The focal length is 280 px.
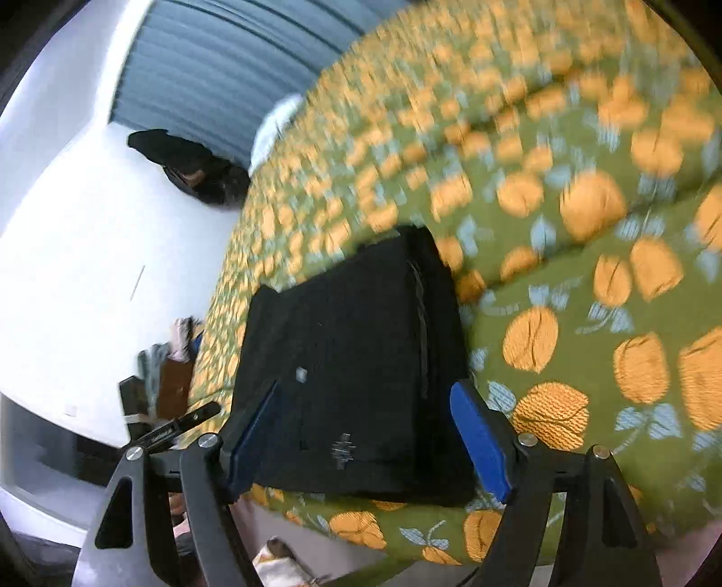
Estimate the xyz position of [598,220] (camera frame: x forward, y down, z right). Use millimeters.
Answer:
(127, -58, 149)

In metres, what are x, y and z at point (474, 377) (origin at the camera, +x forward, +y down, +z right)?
(0.165, 0.043, 0.068)

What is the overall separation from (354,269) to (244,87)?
8.572 ft

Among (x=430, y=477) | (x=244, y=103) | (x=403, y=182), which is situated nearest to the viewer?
(x=430, y=477)

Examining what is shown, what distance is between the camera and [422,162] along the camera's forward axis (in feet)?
0.92

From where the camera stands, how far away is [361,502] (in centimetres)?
18.8

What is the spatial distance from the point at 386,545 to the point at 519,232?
0.25 metres

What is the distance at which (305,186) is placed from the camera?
0.54m

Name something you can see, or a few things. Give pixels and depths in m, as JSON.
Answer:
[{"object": "folded pants", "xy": [352, 361], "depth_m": 0.181}, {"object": "dark bag", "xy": [189, 167], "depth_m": 1.870}]

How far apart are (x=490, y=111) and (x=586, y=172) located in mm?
149

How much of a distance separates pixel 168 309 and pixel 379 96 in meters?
2.27

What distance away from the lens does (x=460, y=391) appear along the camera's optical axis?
10.1 centimetres

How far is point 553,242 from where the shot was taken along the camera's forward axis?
15.0 centimetres

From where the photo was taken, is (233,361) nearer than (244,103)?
Yes

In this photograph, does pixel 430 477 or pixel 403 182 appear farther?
pixel 403 182

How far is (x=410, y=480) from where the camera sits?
4.88 inches

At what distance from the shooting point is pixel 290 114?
1.10 metres

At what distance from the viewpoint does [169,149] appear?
5.520 ft
